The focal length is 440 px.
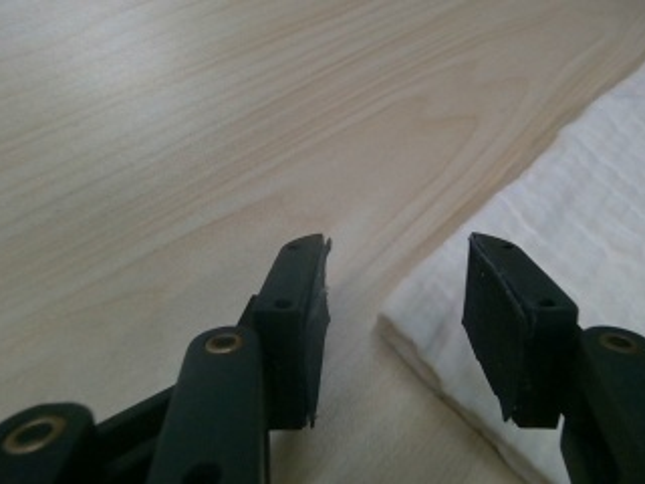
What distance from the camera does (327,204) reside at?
0.480ft

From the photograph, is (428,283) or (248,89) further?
(248,89)

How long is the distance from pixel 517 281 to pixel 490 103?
12.8 centimetres

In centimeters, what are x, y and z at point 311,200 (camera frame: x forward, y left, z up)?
(14.7, 0.3, 1.4)

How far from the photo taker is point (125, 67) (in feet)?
0.555

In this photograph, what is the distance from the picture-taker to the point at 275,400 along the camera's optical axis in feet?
0.251

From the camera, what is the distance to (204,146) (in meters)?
0.154

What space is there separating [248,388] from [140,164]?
4.31 inches

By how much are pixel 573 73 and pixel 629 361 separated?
0.606ft

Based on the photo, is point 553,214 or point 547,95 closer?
point 553,214

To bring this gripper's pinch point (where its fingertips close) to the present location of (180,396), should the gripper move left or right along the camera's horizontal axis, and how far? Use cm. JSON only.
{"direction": "left", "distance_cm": 3.7}

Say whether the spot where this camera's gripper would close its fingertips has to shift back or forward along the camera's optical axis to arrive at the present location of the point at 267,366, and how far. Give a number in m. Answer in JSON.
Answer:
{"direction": "back", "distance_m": 0.040}

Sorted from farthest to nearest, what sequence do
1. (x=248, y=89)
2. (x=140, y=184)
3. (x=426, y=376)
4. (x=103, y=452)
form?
(x=248, y=89) > (x=140, y=184) > (x=426, y=376) > (x=103, y=452)

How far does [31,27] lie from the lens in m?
0.175

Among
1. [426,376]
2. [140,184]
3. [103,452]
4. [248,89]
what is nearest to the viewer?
[103,452]

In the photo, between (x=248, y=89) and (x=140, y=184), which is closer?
(x=140, y=184)

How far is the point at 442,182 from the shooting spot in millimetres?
156

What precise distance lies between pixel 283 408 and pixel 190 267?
6.6 cm

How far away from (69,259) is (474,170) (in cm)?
13.6

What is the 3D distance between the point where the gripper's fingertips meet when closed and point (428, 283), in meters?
0.028

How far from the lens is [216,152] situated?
153 millimetres

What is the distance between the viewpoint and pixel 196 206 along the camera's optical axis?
0.464 feet

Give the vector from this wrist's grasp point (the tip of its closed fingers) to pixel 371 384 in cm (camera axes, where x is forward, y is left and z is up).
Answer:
(0.6, 0.5, -3.1)

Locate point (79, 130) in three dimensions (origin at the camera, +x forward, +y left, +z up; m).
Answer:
(0.152, 0.081, 0.037)

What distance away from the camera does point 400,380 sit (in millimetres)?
119

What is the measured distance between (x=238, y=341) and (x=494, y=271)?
4.8 cm

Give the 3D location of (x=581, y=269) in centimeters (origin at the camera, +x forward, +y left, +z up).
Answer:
(14.3, -8.9, -0.9)
